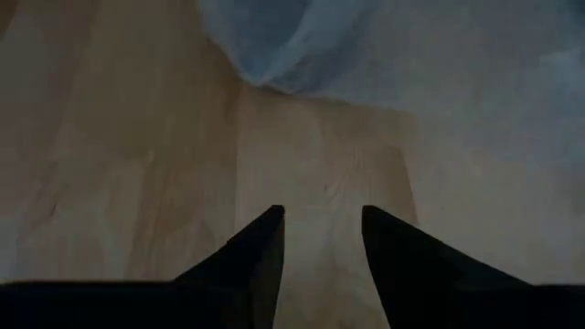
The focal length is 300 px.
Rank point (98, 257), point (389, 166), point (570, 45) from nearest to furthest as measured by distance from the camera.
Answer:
1. point (98, 257)
2. point (389, 166)
3. point (570, 45)

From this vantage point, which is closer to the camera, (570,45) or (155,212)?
(155,212)

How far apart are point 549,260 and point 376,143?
100mm

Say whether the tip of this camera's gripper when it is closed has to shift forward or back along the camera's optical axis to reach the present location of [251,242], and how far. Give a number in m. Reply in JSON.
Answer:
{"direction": "back", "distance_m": 0.036}

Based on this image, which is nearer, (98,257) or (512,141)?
(98,257)

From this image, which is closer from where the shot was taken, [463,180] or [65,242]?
[65,242]

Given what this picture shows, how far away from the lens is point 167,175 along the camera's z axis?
0.460 feet

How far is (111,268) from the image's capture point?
12.1cm

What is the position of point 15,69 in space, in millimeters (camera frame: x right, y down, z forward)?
(-149, -52, 156)

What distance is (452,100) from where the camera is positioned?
7.02 inches

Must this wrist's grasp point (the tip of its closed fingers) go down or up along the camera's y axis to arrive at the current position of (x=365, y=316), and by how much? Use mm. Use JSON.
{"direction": "down", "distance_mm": 43}

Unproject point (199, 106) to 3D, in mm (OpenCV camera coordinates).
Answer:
(-51, -33, 158)

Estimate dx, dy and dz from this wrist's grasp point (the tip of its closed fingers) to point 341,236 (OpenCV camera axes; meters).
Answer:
(0.011, 0.013, 0.027)

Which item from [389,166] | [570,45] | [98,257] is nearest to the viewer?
[98,257]

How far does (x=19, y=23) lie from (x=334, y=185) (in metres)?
0.202

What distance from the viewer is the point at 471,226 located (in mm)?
145

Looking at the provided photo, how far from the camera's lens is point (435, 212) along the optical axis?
0.146 meters

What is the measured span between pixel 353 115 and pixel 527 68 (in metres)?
0.133

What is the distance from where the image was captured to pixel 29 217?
4.97 inches

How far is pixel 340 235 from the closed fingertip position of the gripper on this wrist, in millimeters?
32

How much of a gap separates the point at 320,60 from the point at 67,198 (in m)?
0.143

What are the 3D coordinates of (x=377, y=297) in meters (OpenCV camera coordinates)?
(0.036, 0.056, 0.127)

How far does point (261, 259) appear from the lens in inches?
2.61

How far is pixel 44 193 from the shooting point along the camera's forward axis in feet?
0.430

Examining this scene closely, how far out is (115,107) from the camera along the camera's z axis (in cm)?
15.3

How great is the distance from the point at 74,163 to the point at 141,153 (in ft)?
0.098
